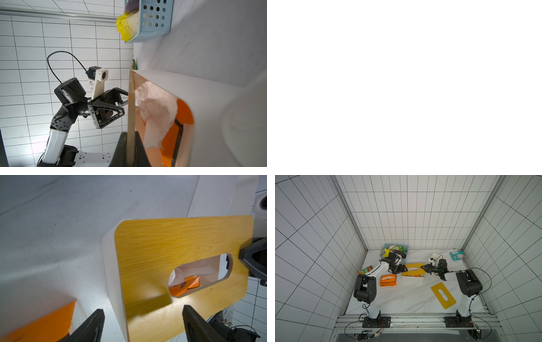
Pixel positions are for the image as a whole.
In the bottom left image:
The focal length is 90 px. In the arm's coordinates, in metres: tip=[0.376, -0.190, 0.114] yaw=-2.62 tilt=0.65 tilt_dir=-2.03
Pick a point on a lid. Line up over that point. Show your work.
Lid: pixel (173, 240)
Where the gripper would land: (138, 312)
Offset right in the image ≈ 0.028 m
Offset up in the image ≈ 0.067 m
Image right, in the arm's axes = (cos(yaw), sin(yaw)) = (cos(-2.62), sin(-2.62)) = (-0.867, -0.498)
Image up, in the arm's axes = (-sin(yaw), cos(yaw)) = (0.498, -0.867)
Move = offset right * image right + offset up * image up = 0.028 * (-0.867, -0.498) + 0.067 * (0.498, -0.867) = (0.009, -0.072) m
New position = tip + move = (0.376, -0.190) + (0.009, -0.072) = (0.385, -0.262) m
Length of the move = sqrt(0.009^2 + (-0.072)^2) = 0.073 m
Already lined up (within 0.02 m)? 0.073 >= 0.02, so no
